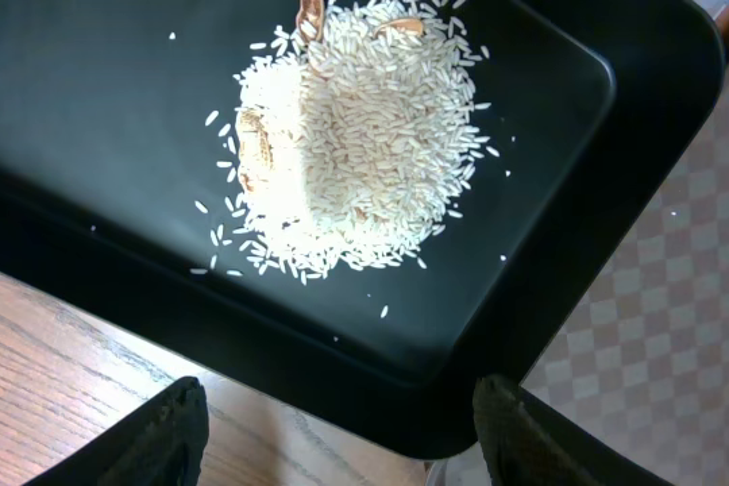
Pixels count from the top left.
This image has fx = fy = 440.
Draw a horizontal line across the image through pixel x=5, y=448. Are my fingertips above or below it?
above
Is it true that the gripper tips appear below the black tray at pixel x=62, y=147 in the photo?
yes
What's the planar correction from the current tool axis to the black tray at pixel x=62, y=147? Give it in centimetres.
left 11.1 cm and up 3.0 cm
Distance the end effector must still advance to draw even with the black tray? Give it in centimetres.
10.4 cm
